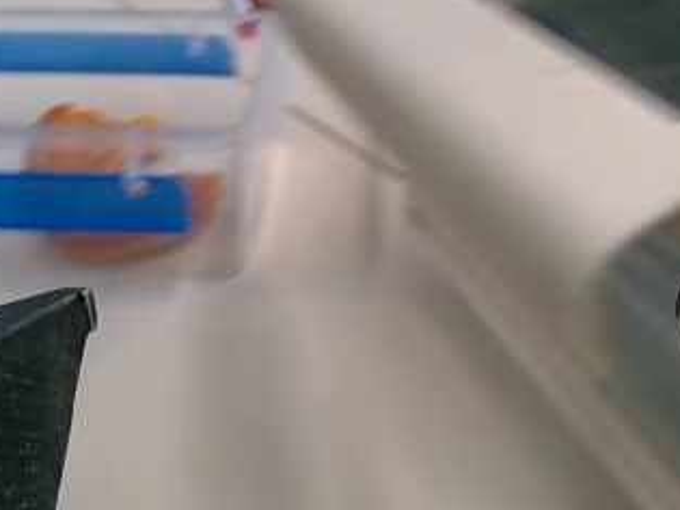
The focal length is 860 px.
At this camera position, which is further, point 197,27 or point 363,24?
point 197,27

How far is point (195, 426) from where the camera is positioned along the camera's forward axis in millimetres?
269

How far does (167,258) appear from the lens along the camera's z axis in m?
0.34

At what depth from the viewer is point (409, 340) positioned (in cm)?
30.2

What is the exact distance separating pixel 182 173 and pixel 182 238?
2.6 cm

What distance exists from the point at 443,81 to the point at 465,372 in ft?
0.48

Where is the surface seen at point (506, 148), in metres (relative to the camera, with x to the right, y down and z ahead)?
(0.027, -0.018, 0.141)

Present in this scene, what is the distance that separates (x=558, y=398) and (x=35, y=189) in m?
0.19

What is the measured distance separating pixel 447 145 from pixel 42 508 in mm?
95

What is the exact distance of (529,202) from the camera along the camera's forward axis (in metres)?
0.13

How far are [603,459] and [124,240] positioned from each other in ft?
0.61

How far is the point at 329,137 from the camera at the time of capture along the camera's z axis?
43.2cm

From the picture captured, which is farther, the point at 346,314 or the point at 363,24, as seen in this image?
the point at 346,314

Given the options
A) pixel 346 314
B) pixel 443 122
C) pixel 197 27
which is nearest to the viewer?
pixel 443 122

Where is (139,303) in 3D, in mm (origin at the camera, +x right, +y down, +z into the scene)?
(-75, 18, 323)

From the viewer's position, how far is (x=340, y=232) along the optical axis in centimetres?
36.1

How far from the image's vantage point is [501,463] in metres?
0.25

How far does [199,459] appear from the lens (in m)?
0.26

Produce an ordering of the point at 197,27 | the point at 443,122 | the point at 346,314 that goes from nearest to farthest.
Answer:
the point at 443,122
the point at 346,314
the point at 197,27

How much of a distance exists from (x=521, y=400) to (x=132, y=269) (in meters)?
0.16

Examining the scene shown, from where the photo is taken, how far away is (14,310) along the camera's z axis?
8.7 centimetres

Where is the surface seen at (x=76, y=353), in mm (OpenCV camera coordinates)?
(-30, 11, 97)
